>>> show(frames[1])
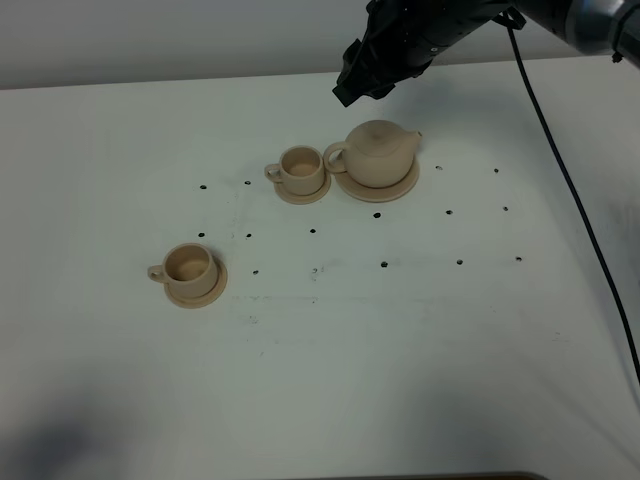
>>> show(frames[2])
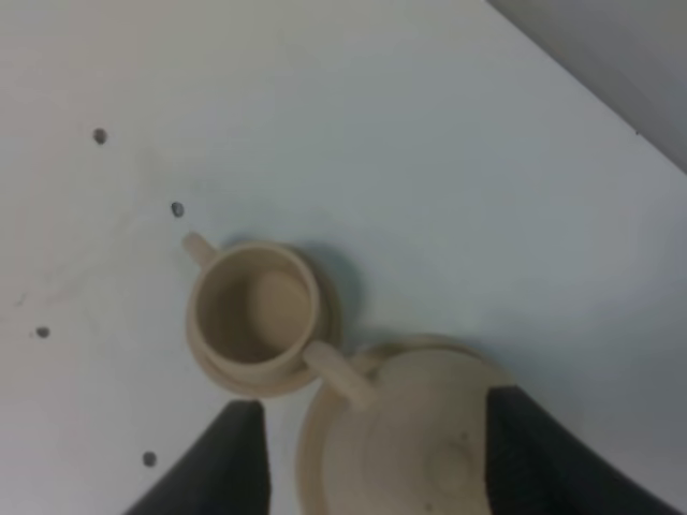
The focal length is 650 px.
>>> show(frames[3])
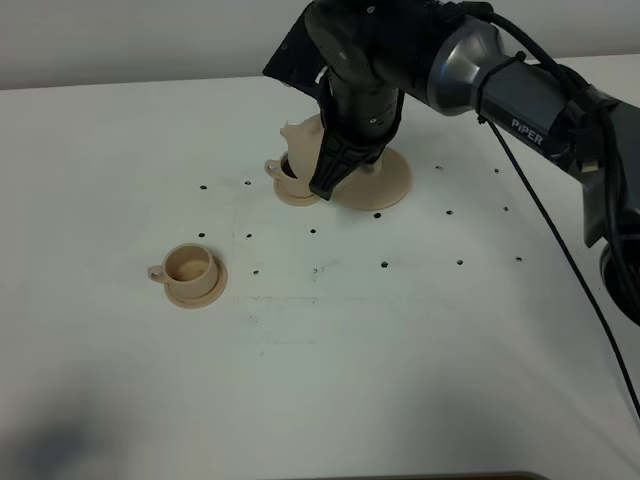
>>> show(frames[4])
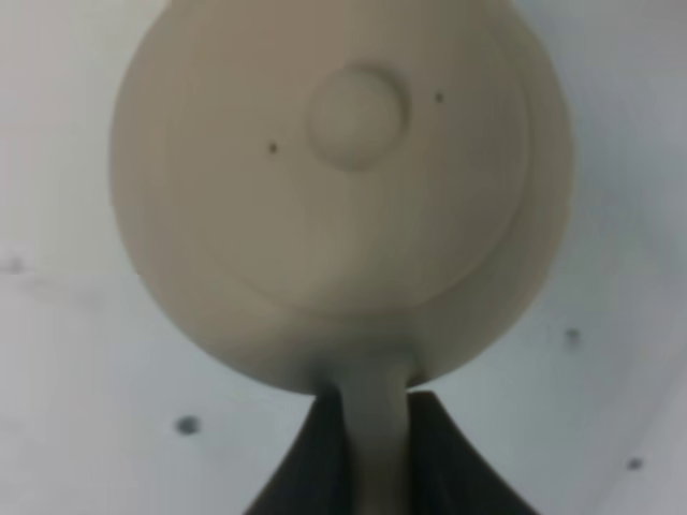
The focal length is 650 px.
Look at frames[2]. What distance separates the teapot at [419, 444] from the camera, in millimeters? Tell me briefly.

225 mm from the camera.

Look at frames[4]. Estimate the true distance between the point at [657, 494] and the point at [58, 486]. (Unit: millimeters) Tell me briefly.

Approximately 264 mm.

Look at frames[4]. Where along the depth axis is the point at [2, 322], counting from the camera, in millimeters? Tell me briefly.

Around 220 mm.

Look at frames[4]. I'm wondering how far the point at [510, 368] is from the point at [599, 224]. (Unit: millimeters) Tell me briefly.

Straight line: 72 mm.

